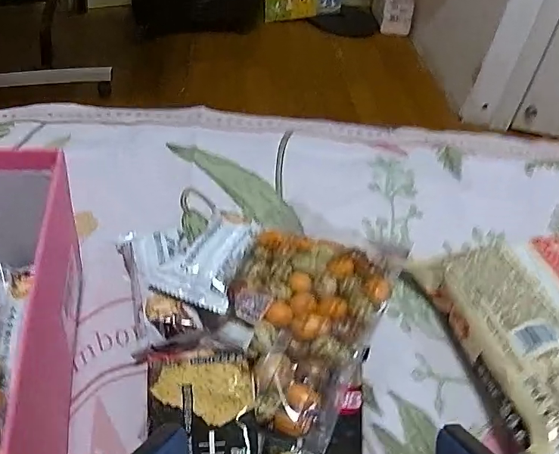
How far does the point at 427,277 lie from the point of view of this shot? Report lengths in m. 0.366 metres
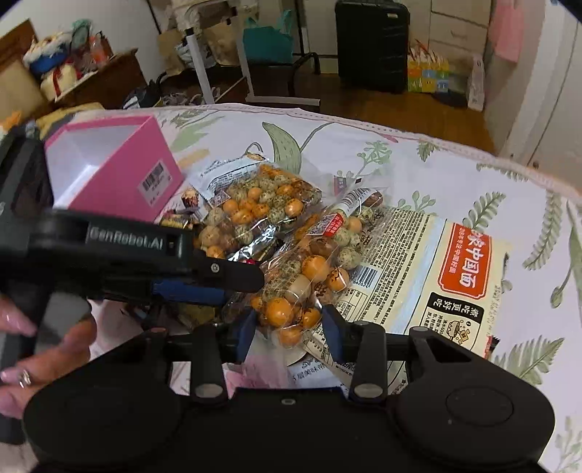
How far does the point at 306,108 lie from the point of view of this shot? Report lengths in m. 1.185 metres
